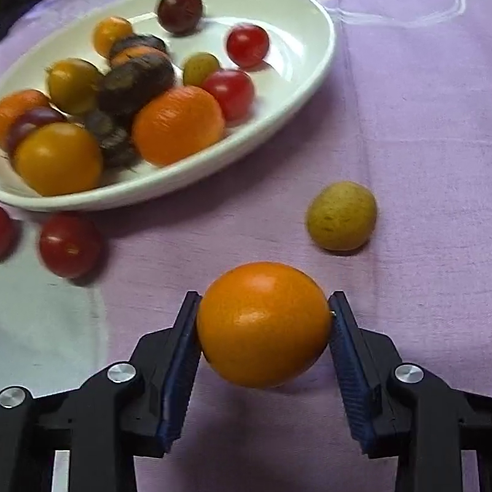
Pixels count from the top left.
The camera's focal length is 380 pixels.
Prompt: How wide is the yellow-green fruit at (341,216), so I know how far to open the claw? A rough figure will do.
Response: 3 cm, roughly.

Prompt: Is it the dark wrinkled fruit at (133,83) or the white oval plate that's closer to the camera?
Response: It looks like the dark wrinkled fruit is nearer.

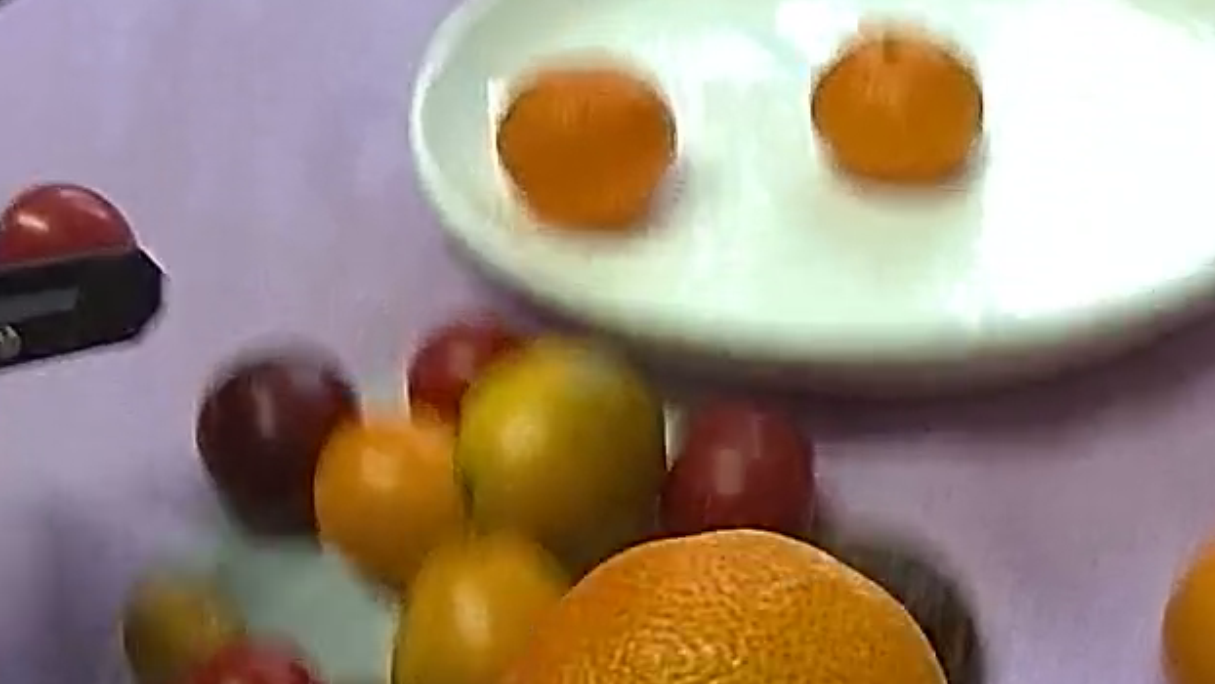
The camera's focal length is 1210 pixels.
Prompt: How wide is the yellow fruit at (559,428), so I know how far to open the claw? A rough figure will do.
Response: 4 cm, roughly.

Prompt: Is it the yellow fruit at (559,428) or the white plate at (1167,85) that's closer to the camera?
Response: It looks like the yellow fruit is nearer.

